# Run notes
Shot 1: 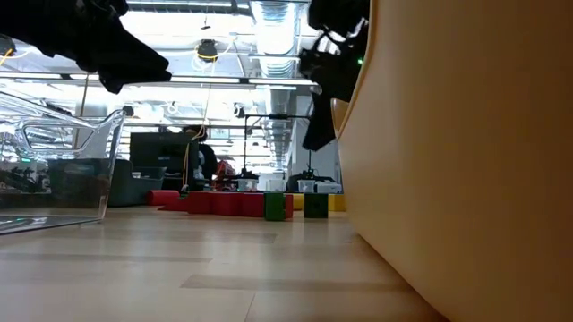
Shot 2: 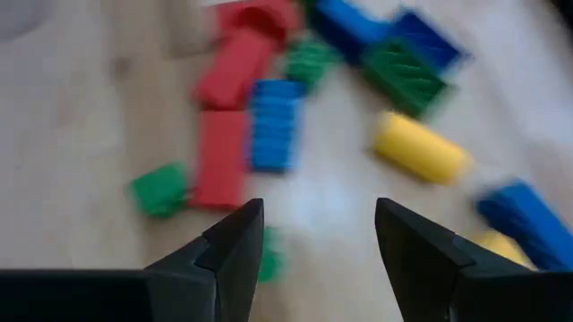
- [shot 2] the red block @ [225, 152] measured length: 6.1 centimetres.
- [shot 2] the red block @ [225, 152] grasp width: 2.9 centimetres.
